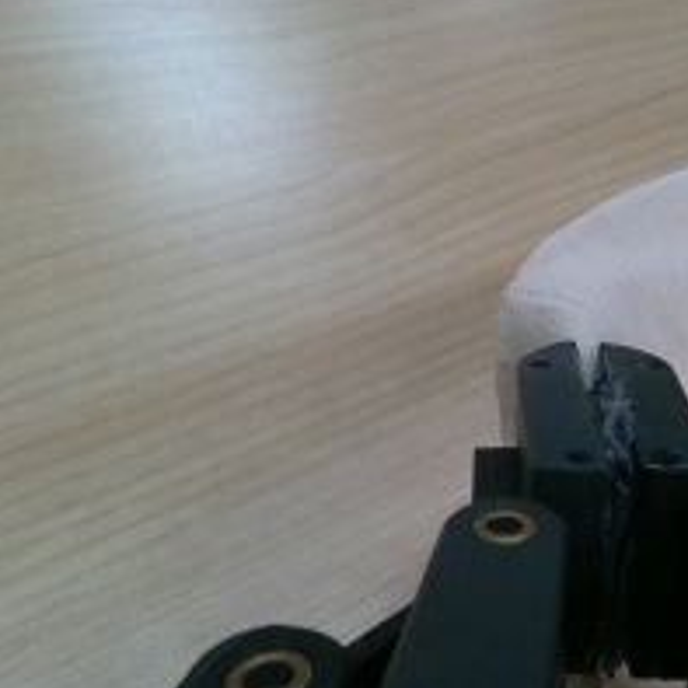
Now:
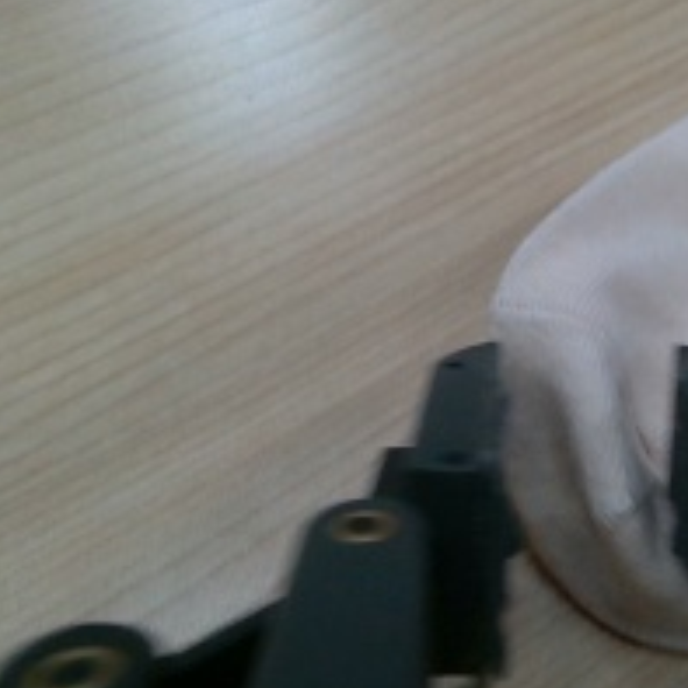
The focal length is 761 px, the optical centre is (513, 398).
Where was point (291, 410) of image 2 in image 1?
[296, 566]
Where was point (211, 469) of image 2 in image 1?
[221, 616]
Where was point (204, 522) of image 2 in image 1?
hidden
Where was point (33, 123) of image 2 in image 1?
[79, 280]
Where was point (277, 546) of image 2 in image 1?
out of view
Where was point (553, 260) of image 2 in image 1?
moved
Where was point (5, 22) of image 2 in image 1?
[61, 184]
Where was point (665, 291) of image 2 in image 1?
moved
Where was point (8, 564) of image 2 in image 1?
out of view
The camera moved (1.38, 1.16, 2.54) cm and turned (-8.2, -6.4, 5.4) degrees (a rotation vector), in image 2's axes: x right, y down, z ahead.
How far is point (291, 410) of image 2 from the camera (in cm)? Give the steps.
Same point in image 1: (296, 566)
Lens distortion: small
With the camera's turn undone = (296, 566) rotated by (8.2, 6.4, -5.4) degrees = (400, 467)
Parallax in x = 400 − 291 = 109 px
Pixels from centre = 400 − 513 = -113 px
Depth = (focal length × move right − pixels from centre × move ahead) / parallax = (761 × 1.38 − (-113) × 2.54) / 109 = (1050.18 − (-287.02)) / 109 = 1337.2 / 109 = 12.3 cm
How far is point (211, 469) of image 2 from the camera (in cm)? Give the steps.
Same point in image 1: (221, 616)
Lens distortion: small
With the camera's turn undone = (221, 616) rotated by (8.2, 6.4, -5.4) degrees = (337, 518)
Parallax in x = 337 − 211 = 126 px
Pixels from centre = 337 − 513 = -176 px
Depth = (focal length × move right − pixels from centre × move ahead) / parallax = (761 × 1.38 − (-176) × 2.54) / 126 = (1050.18 − (-447.04)) / 126 = 1497.22 / 126 = 11.9 cm
